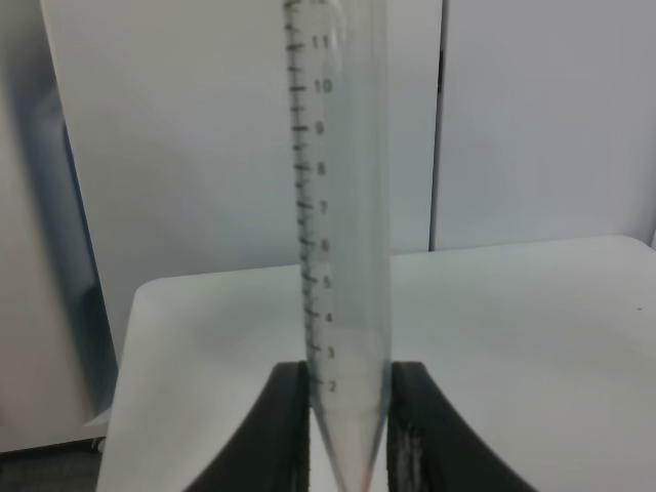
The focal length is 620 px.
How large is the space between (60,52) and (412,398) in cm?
55.9

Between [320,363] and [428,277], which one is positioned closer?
[320,363]

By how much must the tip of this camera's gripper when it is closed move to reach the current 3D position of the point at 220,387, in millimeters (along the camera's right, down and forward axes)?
(-90, 83, 380)

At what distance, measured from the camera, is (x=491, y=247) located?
71.0 cm

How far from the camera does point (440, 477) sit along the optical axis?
0.079 metres

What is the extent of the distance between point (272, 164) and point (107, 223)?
7.15 inches

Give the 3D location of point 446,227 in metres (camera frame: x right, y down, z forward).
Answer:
(0.130, -0.022, 0.698)

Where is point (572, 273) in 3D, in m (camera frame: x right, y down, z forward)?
(0.253, 0.028, 0.657)

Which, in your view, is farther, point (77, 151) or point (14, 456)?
point (14, 456)

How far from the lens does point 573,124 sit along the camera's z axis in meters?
0.658

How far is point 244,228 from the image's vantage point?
676mm

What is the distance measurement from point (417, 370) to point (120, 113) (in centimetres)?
55.0

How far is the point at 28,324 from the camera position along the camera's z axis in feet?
2.957

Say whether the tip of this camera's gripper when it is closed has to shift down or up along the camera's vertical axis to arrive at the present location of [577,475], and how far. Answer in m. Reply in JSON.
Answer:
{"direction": "down", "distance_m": 0.121}

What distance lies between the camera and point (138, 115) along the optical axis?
1.961 ft

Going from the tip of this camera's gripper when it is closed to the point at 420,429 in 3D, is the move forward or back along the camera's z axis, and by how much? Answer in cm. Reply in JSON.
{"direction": "back", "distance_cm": 3.0}

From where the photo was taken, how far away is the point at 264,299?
0.617 meters

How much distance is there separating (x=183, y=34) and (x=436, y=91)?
0.243 m

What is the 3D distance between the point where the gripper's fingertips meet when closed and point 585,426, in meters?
0.396

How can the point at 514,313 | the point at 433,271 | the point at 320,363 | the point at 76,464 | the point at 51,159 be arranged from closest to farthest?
the point at 320,363 < the point at 514,313 < the point at 433,271 < the point at 51,159 < the point at 76,464

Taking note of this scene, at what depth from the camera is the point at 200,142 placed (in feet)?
2.038

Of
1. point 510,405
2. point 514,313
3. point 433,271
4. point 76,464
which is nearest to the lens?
point 510,405

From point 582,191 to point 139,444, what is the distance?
53.0cm

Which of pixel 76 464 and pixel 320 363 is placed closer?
pixel 320 363

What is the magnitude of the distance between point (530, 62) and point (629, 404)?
331mm

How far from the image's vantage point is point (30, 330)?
0.908 metres

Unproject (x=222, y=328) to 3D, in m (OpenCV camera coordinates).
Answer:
(-0.099, 0.075, 0.573)
